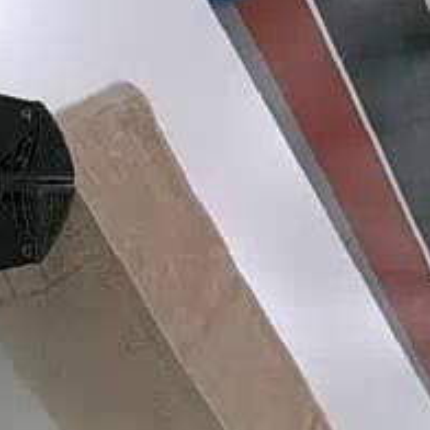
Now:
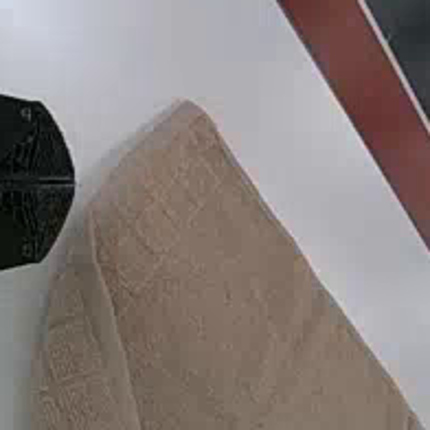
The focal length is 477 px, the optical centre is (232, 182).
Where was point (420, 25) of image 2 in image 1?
[373, 45]
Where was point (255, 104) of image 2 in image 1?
[185, 114]
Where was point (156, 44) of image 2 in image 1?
[88, 51]
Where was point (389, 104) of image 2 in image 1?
[339, 119]
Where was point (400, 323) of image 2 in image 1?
[317, 329]
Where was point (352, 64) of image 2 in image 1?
[305, 79]
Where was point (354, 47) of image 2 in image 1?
[308, 62]
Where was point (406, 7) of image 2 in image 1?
[361, 28]
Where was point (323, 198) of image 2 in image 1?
[248, 207]
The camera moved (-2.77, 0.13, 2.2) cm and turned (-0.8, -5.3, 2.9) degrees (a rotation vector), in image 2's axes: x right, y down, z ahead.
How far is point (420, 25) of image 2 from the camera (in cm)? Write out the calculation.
Match in image 1: (373, 45)
Lens distortion: small
With the camera's turn undone = (373, 45) rotated by (0.8, 5.3, -2.9) degrees = (416, 25)
Parallax in x = 416 - 420 = -4 px, too small to triangulate
Depth: about 366.3 cm
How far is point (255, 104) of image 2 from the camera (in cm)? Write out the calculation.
Match in image 1: (185, 114)
Lens distortion: small
With the camera's turn undone = (185, 114) rotated by (0.8, 5.3, -2.9) degrees = (226, 109)
Parallax in x = 226 - 255 = -29 px
Pixels from centre = 226 - 232 = -6 px
Depth = (focal length * move right - pixels from centre * move ahead) / parallax = (477 * (-2.77) - (-6) * 2.2) / (-29) = (-1321.29 - (-13.2)) / (-29) = -1308.09 / (-29) = 45.1 cm
